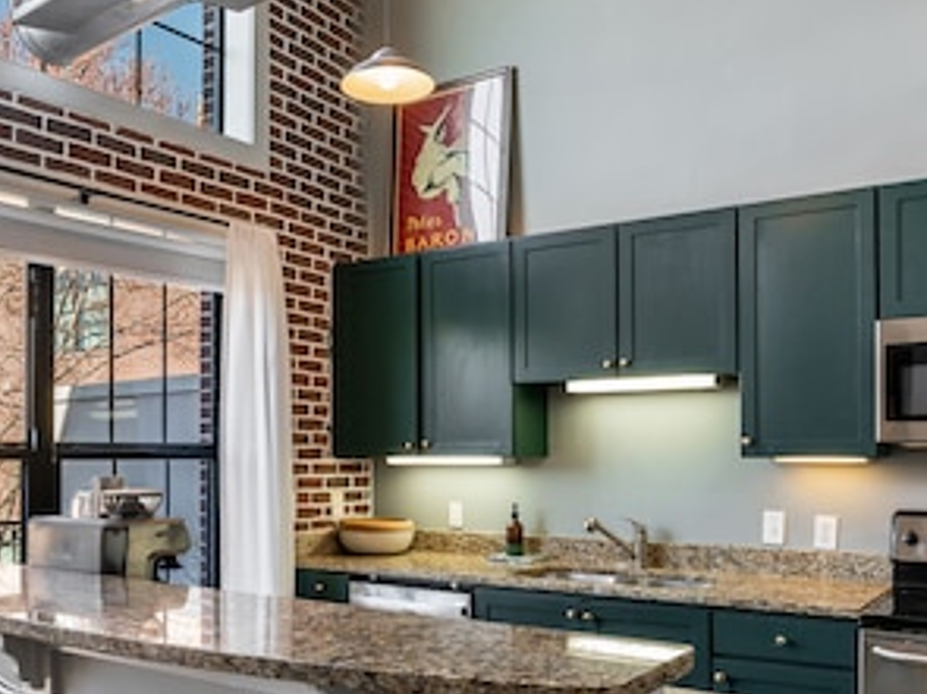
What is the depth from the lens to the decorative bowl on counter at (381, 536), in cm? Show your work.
Edge pixels: (336, 536), (416, 536)
True size parallel to the image plane ≈ 37.1 cm
Size in the image = 416 − 336 = 80 px
Focal length ≈ 970 px
Depth = focal length × true size / size in the image = 970 × 37.1 / 80 = 449.8 cm
